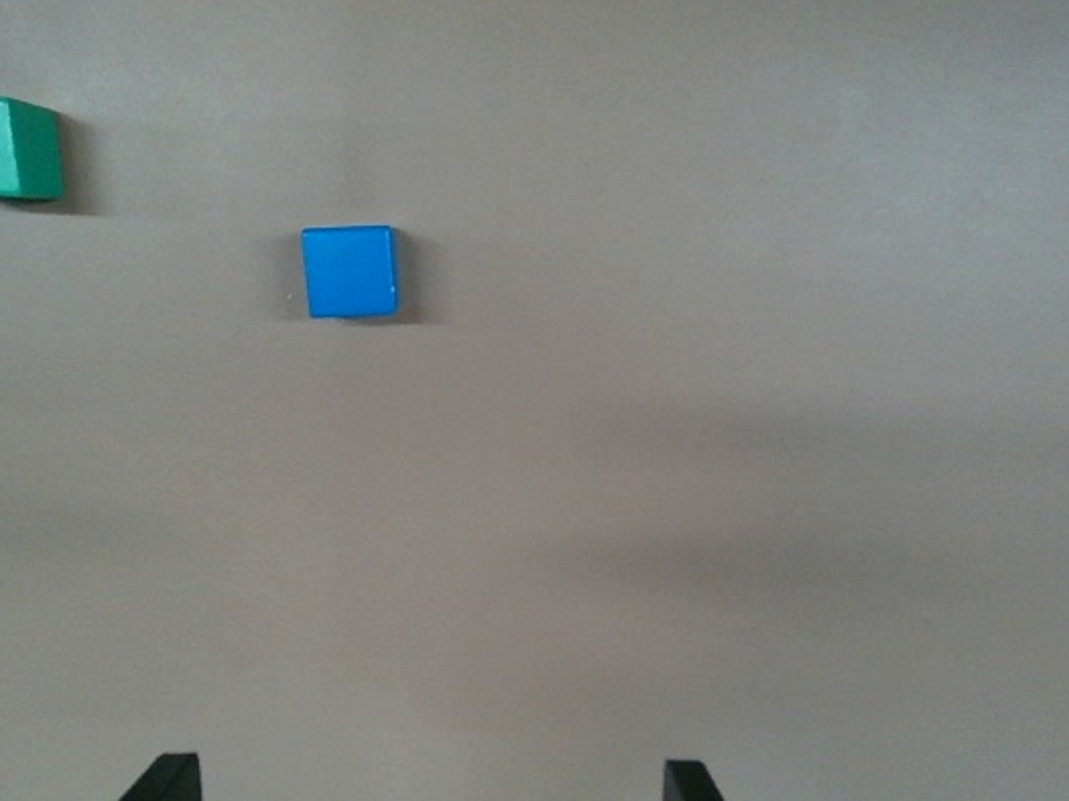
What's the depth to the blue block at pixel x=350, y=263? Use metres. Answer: 0.443 metres
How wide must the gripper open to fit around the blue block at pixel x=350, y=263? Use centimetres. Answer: 5.0 centimetres
